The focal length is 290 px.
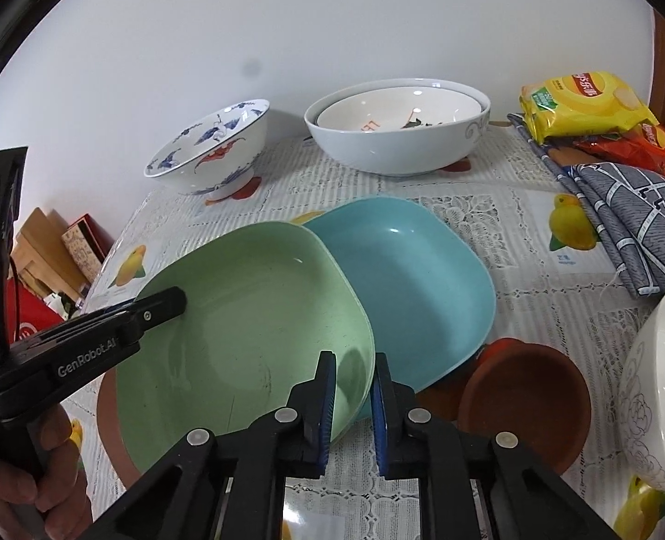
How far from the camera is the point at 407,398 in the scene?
0.081 metres

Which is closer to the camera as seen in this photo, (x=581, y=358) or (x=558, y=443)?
(x=558, y=443)

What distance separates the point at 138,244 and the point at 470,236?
401mm

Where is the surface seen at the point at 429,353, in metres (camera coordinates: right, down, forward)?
(0.055, 0.047, 0.151)

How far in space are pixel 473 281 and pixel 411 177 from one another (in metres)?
0.149

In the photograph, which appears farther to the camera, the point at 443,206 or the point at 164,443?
the point at 443,206

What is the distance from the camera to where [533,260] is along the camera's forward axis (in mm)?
174

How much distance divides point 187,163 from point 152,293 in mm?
157

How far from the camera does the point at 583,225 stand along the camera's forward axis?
0.177 metres

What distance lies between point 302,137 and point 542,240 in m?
0.347

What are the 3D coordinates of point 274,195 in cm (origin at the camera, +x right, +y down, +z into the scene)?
(-6.4, -8.3, 30.4)

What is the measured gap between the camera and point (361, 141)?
0.217 m

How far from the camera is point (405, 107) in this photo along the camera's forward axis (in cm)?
32.0

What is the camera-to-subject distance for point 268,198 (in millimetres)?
302

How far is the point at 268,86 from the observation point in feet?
1.139

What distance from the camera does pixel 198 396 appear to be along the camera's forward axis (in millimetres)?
146

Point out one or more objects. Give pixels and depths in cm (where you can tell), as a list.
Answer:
- small brown dish (527, 398): 10.9 cm
- green plate (254, 320): 16.5 cm
- grey checked cloth (647, 223)
- blue plate (417, 288): 18.1 cm

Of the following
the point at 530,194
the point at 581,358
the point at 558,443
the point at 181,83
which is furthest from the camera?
the point at 181,83
